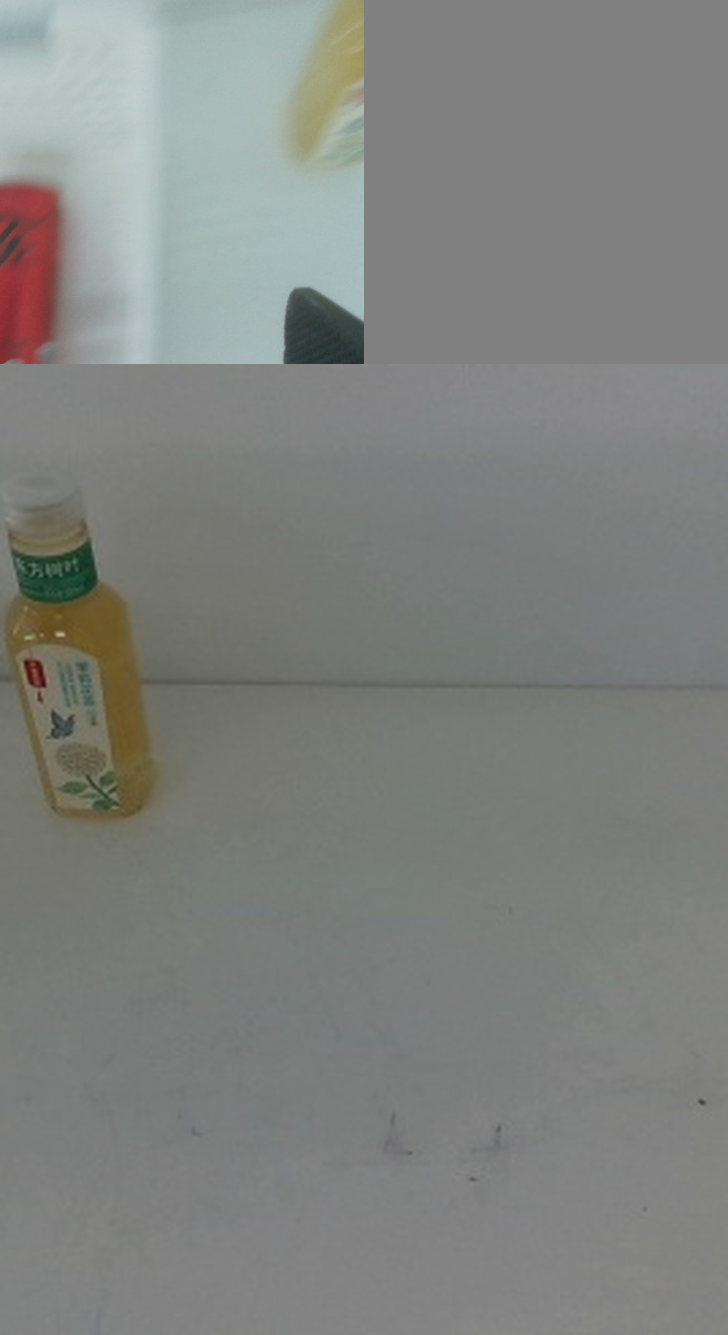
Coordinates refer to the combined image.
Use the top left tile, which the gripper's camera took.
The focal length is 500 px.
### The red can at pixel (x=16, y=284) on the left side of the tool? True or false?
true

### Tell me how much farther the gripper must advance to line up with the red can at pixel (x=16, y=284). Use cm. Tell me briefly.
Approximately 17.2 centimeters.

